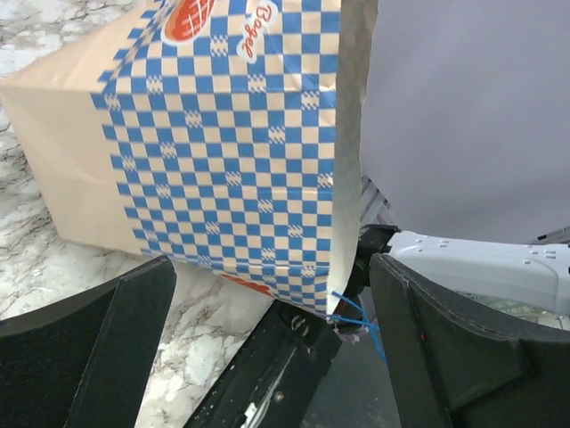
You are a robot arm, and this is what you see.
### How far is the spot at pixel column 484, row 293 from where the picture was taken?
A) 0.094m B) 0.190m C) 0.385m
C

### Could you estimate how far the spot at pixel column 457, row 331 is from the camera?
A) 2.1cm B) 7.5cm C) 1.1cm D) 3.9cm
B

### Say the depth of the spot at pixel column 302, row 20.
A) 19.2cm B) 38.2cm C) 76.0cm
A

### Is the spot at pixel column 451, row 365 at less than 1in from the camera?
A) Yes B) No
B

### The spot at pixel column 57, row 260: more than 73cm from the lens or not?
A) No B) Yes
A

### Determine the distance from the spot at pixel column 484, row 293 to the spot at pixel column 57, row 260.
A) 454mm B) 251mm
A

